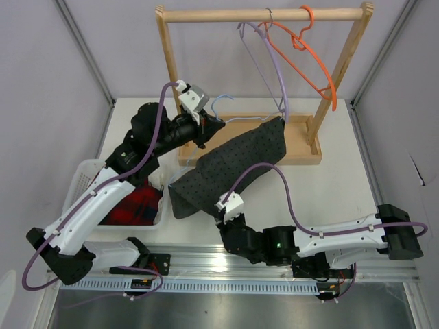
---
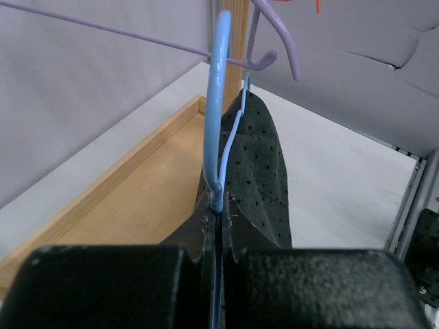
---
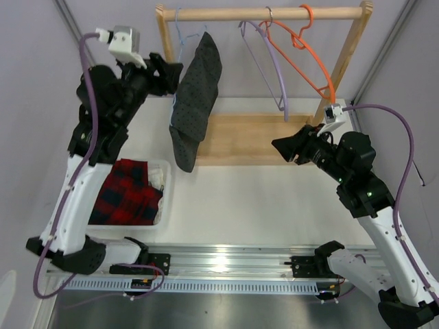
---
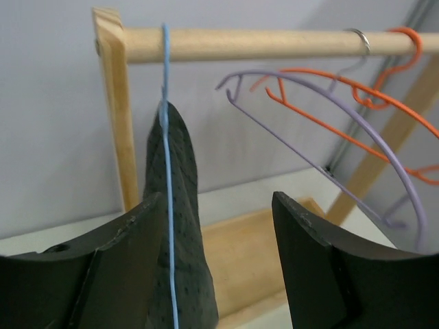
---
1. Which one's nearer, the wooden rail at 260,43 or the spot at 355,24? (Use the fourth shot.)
The wooden rail at 260,43.
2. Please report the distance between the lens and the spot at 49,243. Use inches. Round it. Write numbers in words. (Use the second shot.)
Twenty-one inches.
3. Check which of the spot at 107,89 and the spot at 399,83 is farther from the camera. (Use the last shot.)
The spot at 399,83.
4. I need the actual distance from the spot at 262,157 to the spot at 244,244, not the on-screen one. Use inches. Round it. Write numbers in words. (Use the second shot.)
Nine inches.
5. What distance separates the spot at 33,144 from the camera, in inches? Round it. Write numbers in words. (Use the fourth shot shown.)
Twenty-one inches.
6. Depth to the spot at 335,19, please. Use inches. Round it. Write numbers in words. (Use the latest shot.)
Twenty-five inches.
